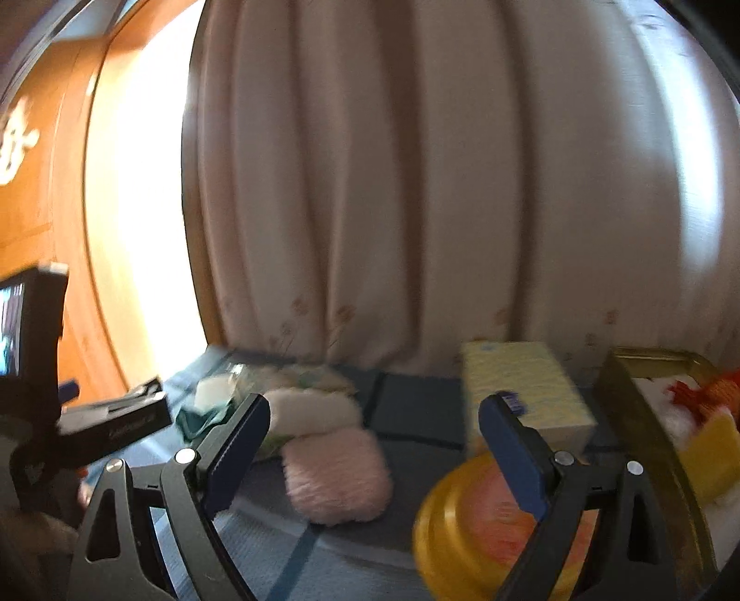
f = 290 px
Query: Which has more distance from the camera: the yellow tissue box near [523, 393] or the blue checked cloth near [416, 407]?
Result: the blue checked cloth
Query: Which has more distance from the camera: point [531, 267] or point [352, 562]?
Result: point [531, 267]
Query: Which has more distance from the camera: point [540, 502] or the yellow round tin near [467, 523]?
Result: the yellow round tin near [467, 523]
